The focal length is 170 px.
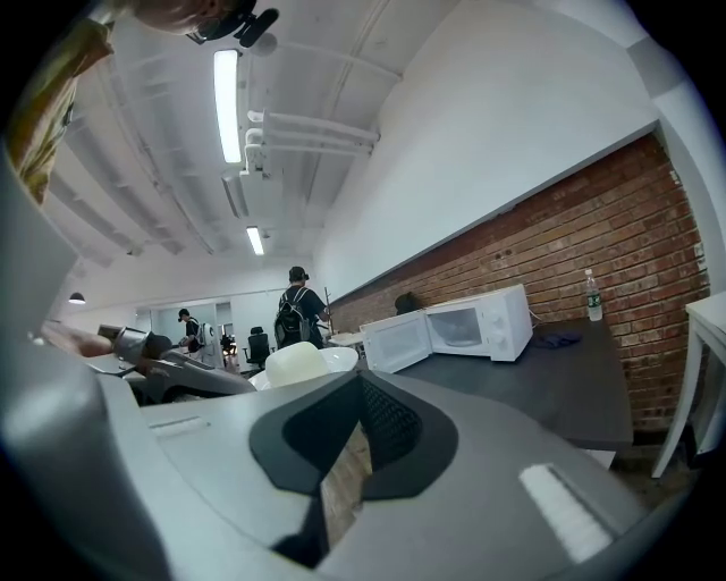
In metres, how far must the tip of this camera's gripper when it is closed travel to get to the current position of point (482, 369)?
0.629

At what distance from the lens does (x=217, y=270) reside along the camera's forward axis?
12.858 ft

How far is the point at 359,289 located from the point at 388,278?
85.3 cm

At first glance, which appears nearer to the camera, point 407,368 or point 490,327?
point 490,327

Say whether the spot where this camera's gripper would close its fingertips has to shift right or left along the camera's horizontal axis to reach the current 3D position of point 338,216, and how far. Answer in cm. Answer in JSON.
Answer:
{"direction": "left", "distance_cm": 43.2}

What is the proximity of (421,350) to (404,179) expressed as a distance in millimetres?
1347

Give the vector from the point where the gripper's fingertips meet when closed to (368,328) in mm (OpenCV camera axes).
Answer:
(22, 129, 614)

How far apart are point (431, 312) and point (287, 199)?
119.16 inches

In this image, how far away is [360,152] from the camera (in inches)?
65.47

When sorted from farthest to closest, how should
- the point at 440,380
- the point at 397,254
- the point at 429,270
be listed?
the point at 397,254
the point at 429,270
the point at 440,380

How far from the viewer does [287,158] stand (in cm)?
191.6

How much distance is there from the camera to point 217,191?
2087mm

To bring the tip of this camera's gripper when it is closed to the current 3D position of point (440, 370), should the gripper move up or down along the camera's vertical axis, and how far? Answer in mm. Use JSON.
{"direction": "down", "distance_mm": 286}

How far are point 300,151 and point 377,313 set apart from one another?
96.34 inches

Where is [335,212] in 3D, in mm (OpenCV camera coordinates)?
(-521, -1303, 2888)

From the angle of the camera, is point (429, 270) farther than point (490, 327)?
Yes

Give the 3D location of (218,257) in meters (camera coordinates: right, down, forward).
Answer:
(-4.168, -0.826, 3.989)

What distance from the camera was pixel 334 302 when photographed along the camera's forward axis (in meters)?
3.775

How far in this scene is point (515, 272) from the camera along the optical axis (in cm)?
80.8

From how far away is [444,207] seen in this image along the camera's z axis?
3.459 ft

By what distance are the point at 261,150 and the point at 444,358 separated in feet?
8.255

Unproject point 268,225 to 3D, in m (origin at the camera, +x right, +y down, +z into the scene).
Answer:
(-2.059, -1.301, 3.279)

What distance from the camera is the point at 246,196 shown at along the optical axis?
1.865 meters

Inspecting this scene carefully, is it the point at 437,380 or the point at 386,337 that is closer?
the point at 437,380

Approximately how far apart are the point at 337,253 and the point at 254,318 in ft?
9.981

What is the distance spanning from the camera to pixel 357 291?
110.12 inches

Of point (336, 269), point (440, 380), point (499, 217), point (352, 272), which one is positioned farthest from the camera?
point (336, 269)
